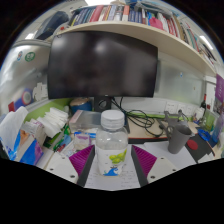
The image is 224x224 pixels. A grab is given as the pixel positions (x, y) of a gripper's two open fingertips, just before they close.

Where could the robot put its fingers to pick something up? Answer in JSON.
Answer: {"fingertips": [[92, 131], [132, 132]]}

